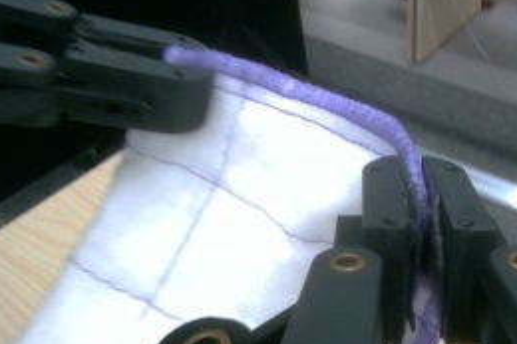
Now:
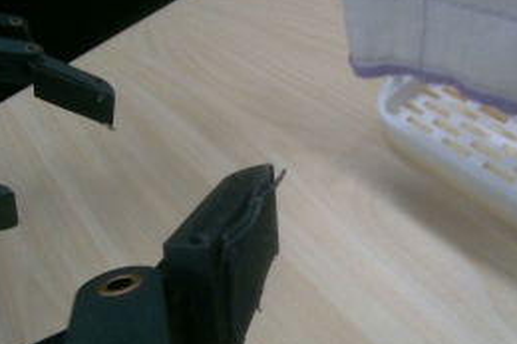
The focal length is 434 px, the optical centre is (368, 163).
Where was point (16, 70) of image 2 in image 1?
moved
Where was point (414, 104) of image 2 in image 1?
out of view
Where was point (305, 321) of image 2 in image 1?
out of view
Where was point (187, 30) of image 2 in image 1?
out of view
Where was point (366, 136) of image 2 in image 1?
out of view
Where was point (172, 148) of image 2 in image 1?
out of view
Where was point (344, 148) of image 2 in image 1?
out of view
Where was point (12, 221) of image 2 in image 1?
moved
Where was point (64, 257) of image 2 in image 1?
out of view
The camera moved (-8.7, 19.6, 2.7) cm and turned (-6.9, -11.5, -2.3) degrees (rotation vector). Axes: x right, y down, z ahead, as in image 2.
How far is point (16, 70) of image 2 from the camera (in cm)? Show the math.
Match in image 1: it moved, so can't triangulate
Depth by eye ≈ 21.2 cm
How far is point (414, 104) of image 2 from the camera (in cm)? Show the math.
Match in image 1: out of view, so can't triangulate
Depth by eye ≈ 29.7 cm
